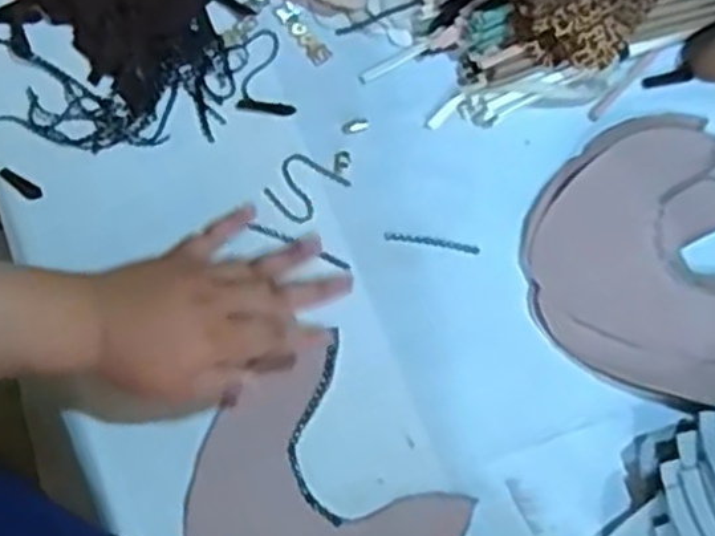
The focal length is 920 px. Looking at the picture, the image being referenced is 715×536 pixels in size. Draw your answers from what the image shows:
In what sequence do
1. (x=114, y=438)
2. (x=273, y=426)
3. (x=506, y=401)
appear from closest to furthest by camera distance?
(x=114, y=438)
(x=506, y=401)
(x=273, y=426)

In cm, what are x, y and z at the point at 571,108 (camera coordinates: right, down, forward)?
(15.3, -12.1, 72.4)

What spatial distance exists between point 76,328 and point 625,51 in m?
0.46

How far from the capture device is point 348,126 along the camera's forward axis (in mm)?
695

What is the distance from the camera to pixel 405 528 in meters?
0.73

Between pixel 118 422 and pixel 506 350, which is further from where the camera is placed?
pixel 506 350

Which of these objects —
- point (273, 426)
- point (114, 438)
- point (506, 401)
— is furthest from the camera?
point (273, 426)

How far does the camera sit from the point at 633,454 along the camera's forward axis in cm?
66.2

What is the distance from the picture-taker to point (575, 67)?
0.70 m

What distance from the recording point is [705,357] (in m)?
0.68

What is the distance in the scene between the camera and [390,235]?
0.68 meters

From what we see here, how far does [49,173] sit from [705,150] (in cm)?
47.7

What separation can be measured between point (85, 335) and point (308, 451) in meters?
0.18

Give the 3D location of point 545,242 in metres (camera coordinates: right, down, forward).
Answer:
(0.127, -0.020, 0.694)

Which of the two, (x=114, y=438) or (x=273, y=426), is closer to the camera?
(x=114, y=438)

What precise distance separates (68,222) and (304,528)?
29.9 cm

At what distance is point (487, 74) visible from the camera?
70.7cm

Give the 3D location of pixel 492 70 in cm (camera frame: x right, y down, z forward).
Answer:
(9.6, -14.7, 70.7)

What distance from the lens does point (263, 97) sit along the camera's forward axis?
688 millimetres

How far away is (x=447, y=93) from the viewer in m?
0.71

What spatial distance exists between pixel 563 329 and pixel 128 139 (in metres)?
0.33

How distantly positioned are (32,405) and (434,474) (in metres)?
0.27
